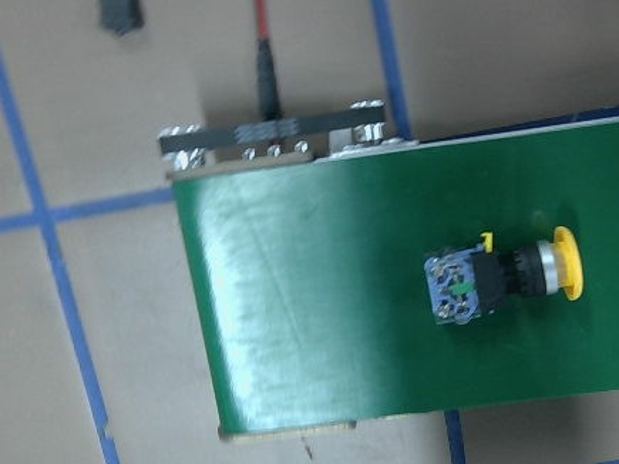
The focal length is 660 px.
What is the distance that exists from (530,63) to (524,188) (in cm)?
10.0

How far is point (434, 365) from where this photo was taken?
0.37m

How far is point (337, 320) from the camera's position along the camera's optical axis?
371mm

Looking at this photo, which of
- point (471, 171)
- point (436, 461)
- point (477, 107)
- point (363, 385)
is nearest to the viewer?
point (471, 171)

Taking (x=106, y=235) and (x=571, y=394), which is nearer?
(x=571, y=394)

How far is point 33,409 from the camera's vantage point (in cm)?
48.2

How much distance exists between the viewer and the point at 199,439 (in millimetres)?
471

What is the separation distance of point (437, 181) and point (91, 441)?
1.031 ft

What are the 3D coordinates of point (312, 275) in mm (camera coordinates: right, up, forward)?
(2, -24, 368)

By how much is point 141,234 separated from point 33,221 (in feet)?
0.24

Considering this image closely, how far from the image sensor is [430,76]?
41.2 cm

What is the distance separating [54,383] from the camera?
1.564 ft

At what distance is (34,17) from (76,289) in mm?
175

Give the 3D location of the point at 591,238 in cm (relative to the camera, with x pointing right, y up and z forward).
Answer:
(15.4, -0.3, 34.8)

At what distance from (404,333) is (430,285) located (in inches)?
1.29

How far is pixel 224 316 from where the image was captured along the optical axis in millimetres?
377

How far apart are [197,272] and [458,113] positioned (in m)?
0.19

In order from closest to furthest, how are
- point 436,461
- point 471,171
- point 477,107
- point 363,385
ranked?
point 471,171
point 363,385
point 477,107
point 436,461

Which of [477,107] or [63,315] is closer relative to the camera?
[477,107]

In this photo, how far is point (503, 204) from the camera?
35.1cm

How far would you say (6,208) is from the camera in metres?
0.46

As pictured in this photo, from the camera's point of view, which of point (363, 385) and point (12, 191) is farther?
point (12, 191)

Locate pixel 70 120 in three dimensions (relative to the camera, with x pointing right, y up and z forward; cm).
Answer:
(-15.3, 7.1, 44.4)
